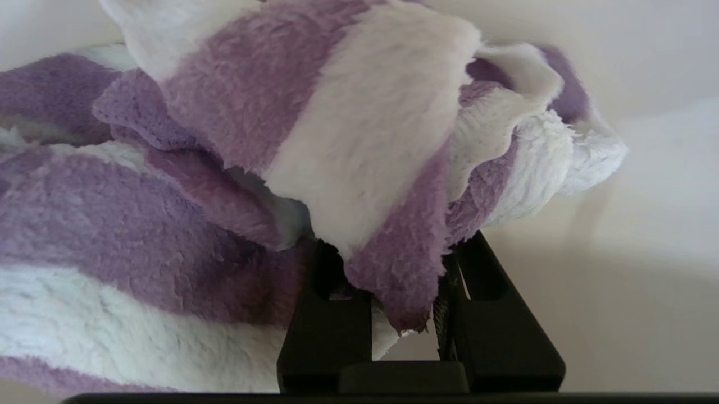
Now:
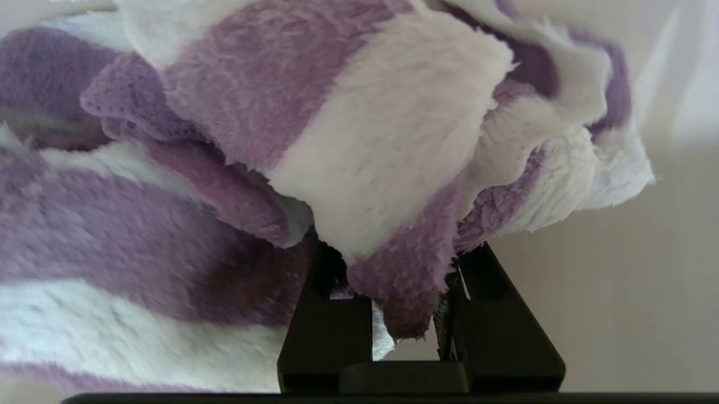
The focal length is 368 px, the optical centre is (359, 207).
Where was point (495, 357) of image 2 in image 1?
on the gripper
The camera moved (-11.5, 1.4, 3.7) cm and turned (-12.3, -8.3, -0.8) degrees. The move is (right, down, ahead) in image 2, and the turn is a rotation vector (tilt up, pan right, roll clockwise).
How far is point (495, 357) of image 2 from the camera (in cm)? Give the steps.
In image 1: it moves with the camera, so can't triangulate
Estimated depth ≈ 7.2 cm
